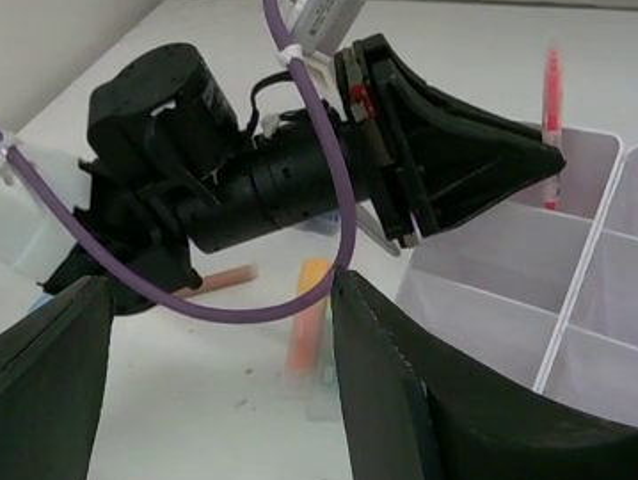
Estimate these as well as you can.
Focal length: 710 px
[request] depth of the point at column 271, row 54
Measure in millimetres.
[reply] 835 mm
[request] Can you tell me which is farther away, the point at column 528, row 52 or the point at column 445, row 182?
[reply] the point at column 528, row 52
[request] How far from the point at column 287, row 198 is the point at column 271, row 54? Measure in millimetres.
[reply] 501 mm
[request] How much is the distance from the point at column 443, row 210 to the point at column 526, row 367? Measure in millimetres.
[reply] 114 mm
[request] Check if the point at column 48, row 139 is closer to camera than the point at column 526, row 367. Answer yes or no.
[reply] no
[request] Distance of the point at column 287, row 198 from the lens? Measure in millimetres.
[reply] 378 mm
